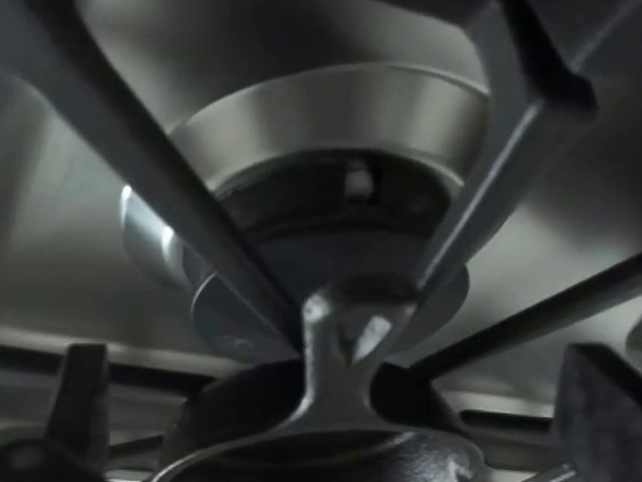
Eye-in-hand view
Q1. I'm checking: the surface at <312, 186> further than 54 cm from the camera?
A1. No.

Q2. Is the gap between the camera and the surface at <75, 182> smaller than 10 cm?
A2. No.

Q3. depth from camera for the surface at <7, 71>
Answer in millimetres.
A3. Roughly 119 mm.

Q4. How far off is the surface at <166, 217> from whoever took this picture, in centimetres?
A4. Roughly 15.1 cm.

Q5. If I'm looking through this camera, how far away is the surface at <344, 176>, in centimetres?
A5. Roughly 24.4 cm.

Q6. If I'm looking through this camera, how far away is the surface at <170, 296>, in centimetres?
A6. Roughly 30.3 cm.

